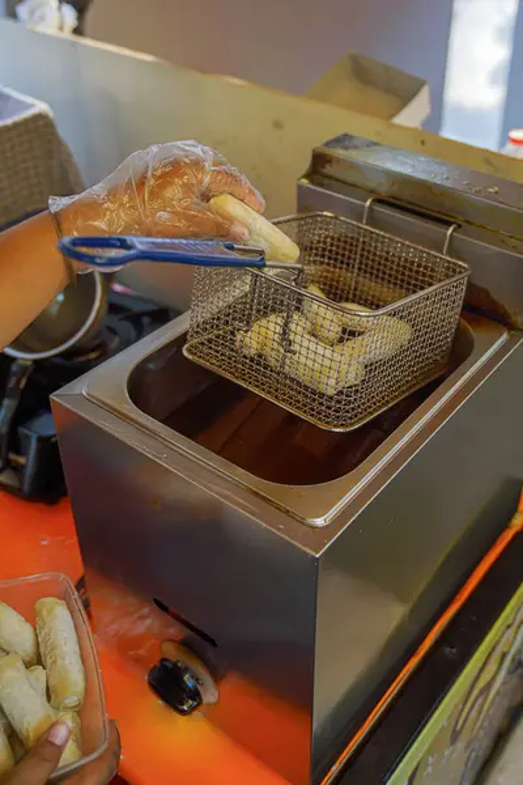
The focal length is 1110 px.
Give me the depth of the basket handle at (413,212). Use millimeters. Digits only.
981
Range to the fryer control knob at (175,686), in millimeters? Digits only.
907
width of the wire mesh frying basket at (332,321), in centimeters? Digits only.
17.6
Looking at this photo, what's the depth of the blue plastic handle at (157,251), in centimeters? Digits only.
77.2
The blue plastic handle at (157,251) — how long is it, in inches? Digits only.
5.7
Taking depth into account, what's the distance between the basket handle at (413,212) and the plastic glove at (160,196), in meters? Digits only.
0.239
